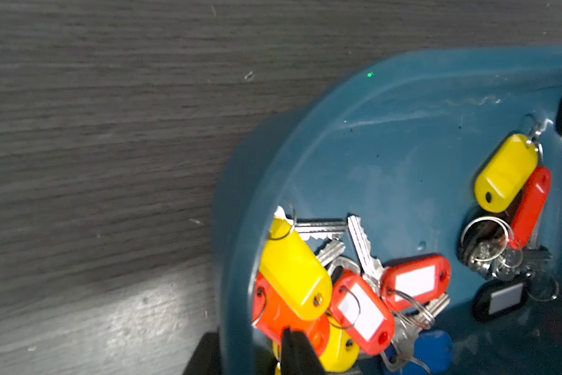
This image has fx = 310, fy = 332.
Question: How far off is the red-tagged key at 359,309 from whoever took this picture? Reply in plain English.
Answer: The estimated depth of the red-tagged key at 359,309 from the camera is 13.0 cm.

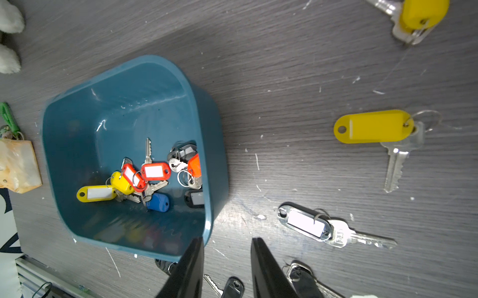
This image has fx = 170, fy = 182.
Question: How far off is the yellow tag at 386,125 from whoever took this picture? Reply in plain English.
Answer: The estimated depth of the yellow tag at 386,125 from the camera is 12.6 cm.

